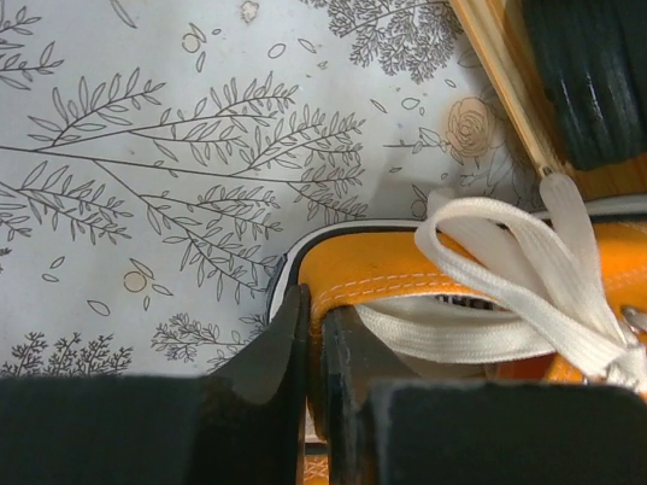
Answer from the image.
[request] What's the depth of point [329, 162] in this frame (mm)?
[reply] Around 184 mm.
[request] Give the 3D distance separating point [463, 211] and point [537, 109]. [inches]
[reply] Around 3.5 in.
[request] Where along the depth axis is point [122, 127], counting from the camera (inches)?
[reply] Around 6.0 in.
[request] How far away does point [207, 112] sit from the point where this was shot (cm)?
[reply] Around 16.3 cm.
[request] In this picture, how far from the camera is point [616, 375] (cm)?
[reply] Around 13.3 cm.
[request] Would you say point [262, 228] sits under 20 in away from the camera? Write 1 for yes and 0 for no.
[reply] 1
